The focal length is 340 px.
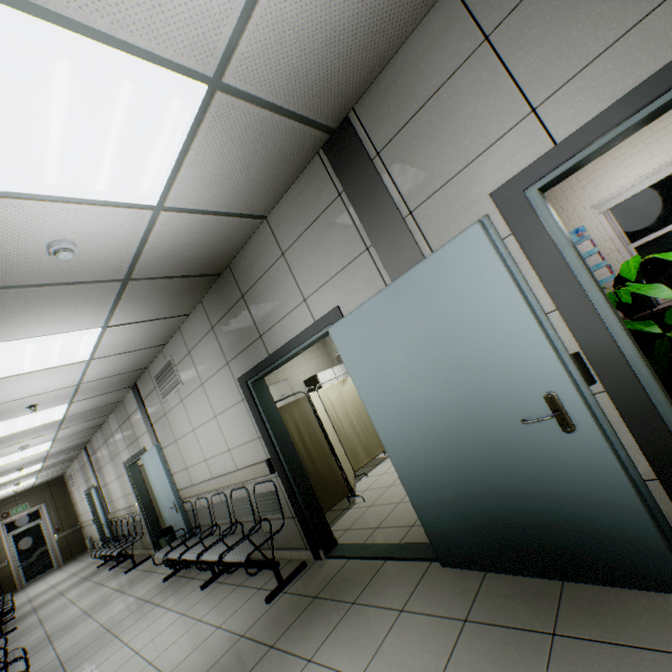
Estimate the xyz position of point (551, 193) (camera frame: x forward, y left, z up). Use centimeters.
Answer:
(580, -373, 246)

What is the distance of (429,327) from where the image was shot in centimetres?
215

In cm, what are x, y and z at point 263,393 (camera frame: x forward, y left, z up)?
(394, 86, -67)

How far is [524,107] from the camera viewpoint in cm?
176

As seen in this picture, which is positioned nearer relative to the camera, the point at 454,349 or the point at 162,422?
the point at 454,349

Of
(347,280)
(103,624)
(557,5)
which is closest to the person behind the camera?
(557,5)

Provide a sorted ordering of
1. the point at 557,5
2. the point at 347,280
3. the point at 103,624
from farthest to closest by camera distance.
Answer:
the point at 103,624 > the point at 347,280 > the point at 557,5

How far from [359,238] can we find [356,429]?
4.31 meters

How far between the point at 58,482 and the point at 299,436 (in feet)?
49.9

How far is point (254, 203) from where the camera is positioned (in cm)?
287

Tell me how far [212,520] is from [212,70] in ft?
18.0

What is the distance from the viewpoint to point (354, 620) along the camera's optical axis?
2475 millimetres

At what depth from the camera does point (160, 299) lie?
12.2ft

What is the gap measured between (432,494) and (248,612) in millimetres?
2341

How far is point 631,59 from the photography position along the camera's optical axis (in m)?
1.49

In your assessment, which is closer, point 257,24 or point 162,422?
point 257,24

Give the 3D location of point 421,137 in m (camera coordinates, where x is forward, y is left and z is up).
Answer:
(2.13, -0.54, 1.26)

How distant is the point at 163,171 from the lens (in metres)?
2.15

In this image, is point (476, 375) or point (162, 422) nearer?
point (476, 375)

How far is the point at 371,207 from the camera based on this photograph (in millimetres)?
2426

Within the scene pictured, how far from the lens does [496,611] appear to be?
6.49ft

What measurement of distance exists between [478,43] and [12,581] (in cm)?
1929

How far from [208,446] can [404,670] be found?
12.4 ft
